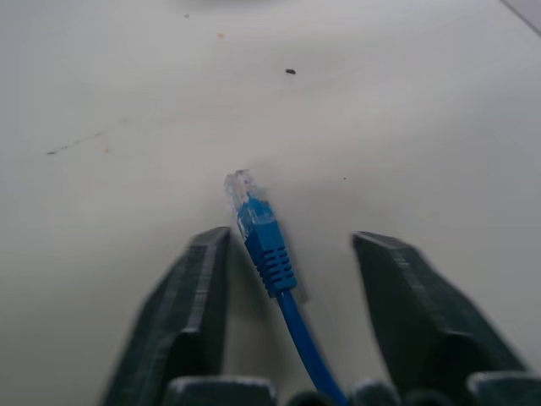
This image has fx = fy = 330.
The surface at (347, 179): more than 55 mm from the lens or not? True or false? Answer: true
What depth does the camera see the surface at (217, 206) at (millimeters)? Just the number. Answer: 108
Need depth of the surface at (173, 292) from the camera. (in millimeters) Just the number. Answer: 66
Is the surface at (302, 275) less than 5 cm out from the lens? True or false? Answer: false
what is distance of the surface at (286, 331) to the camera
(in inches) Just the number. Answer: 4
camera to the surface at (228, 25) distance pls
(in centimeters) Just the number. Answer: 15
